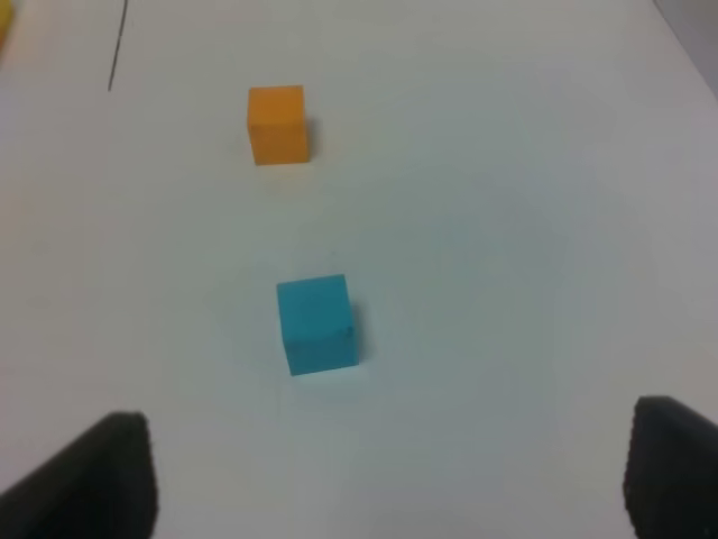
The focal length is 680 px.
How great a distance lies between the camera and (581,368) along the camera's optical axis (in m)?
0.397

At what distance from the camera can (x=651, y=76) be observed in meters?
0.570

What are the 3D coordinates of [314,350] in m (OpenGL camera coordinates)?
(-0.025, -0.044, -0.371)

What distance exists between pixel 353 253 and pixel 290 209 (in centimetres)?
6.0

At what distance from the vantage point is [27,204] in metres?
0.478

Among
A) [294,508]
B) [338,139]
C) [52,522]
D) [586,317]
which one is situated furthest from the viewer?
[338,139]

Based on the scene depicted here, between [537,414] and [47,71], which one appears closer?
[537,414]

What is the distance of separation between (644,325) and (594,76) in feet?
0.813

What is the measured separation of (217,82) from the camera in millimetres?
566

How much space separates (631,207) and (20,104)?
0.470 metres

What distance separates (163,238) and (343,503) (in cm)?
21.7

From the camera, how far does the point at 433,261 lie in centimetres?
44.7

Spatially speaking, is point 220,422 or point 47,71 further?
point 47,71

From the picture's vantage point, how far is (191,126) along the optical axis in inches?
20.91

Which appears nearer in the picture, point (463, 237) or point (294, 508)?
point (294, 508)

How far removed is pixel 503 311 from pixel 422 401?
8.1cm

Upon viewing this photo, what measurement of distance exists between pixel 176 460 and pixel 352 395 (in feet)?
0.327

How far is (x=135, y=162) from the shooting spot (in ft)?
1.659

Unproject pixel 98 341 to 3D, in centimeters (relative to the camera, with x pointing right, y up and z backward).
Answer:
(-15.6, -4.2, -40.9)

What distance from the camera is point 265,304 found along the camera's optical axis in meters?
0.426

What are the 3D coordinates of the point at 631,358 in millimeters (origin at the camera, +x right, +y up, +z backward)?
(157, -51, -402)

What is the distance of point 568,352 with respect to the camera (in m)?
0.404

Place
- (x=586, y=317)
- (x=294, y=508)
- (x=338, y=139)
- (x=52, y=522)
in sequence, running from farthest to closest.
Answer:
1. (x=338, y=139)
2. (x=586, y=317)
3. (x=294, y=508)
4. (x=52, y=522)
